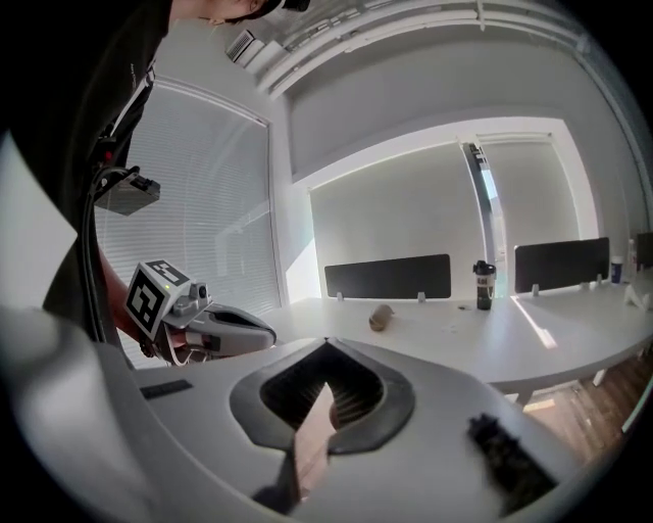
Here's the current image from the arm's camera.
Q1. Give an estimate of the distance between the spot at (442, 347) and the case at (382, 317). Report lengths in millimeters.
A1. 256 mm.

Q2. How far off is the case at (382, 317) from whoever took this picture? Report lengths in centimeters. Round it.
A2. 58 cm.

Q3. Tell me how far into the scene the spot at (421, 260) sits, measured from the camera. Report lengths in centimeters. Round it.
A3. 75 cm.

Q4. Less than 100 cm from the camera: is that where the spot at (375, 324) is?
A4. Yes.

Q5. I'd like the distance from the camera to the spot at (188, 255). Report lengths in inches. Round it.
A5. 26 in.

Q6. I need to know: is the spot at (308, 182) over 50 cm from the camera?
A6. Yes.

